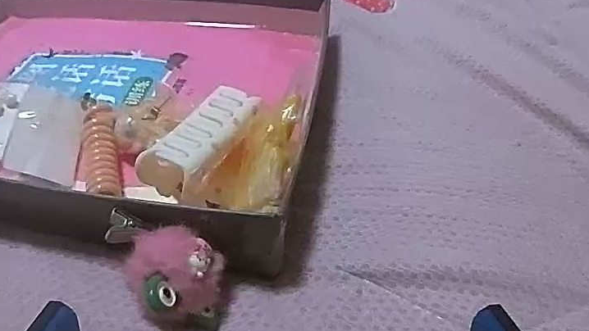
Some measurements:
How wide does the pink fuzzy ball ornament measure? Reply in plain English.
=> Just about 39 mm.
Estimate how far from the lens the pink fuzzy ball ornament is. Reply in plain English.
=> The camera is 184 mm from the pink fuzzy ball ornament.
